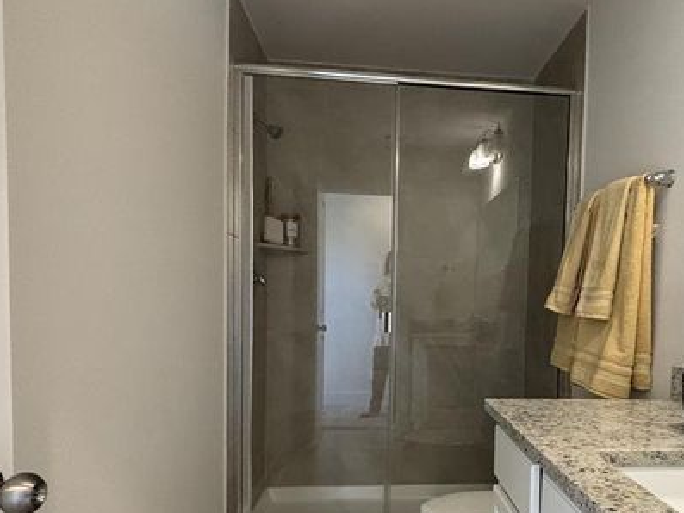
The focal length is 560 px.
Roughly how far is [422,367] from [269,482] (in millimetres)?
951

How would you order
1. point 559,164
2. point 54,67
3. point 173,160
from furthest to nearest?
point 559,164, point 173,160, point 54,67

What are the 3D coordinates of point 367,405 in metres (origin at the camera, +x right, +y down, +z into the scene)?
(0.15, 0.80, 2.89)

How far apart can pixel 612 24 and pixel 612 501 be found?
1.94 metres

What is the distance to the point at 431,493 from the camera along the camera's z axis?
8.98ft

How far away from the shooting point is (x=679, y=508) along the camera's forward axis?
850 mm

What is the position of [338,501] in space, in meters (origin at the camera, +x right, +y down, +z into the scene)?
(-0.01, 1.27, 2.76)

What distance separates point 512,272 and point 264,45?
1.66m

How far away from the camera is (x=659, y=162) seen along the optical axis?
1.60 metres

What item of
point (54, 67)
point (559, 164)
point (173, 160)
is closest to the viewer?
point (54, 67)

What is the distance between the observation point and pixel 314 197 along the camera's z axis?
9.76 feet

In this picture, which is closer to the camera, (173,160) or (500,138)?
(173,160)

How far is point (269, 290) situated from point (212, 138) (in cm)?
87

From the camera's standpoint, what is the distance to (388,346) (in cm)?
286

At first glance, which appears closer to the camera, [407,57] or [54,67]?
[54,67]

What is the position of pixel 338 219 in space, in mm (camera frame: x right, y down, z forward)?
(14, -167, 2960)

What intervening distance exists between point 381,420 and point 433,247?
3.14 feet

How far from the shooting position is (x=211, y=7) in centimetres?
223

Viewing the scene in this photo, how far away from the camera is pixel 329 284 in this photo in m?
2.94

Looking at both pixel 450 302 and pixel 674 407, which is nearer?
pixel 674 407

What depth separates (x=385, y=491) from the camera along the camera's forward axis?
2683 millimetres

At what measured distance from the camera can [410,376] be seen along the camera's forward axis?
113 inches

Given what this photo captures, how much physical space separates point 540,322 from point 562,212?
1.79 feet
